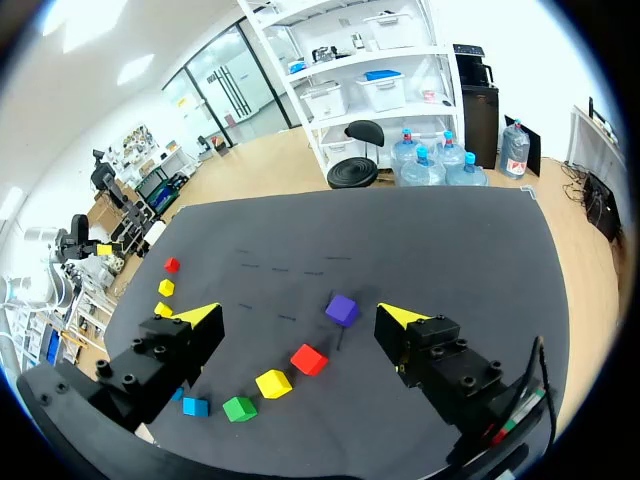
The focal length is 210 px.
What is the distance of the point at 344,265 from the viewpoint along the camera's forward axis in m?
0.331

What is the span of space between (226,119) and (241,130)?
0.414m

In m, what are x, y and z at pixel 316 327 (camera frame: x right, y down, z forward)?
(0.017, 0.135, 0.277)

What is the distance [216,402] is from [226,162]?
3926 millimetres

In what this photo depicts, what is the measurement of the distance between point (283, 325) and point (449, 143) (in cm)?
127.8

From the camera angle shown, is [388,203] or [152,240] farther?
[152,240]

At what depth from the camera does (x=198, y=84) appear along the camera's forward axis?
304.1 cm

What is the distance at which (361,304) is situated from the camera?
0.904 ft

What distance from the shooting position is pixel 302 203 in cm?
48.3

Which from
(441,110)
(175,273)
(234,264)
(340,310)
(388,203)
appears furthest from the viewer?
(441,110)

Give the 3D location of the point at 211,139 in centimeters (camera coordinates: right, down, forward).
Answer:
(-208.9, -208.1, 409.3)

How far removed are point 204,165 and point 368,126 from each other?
4.212 metres

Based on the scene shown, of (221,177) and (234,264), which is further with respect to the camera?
(221,177)

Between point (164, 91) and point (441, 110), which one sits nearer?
point (441, 110)

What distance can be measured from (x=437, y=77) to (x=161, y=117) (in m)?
5.056

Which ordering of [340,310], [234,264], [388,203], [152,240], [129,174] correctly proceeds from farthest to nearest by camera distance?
[129,174], [152,240], [234,264], [388,203], [340,310]

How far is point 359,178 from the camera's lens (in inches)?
44.97

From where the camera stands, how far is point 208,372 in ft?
0.900

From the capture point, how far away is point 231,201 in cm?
63.7

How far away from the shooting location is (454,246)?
268 mm

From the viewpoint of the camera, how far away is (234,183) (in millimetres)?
2756

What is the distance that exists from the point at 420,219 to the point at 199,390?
488mm

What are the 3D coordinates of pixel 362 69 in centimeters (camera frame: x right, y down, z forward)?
(46.3, -130.2, 127.2)
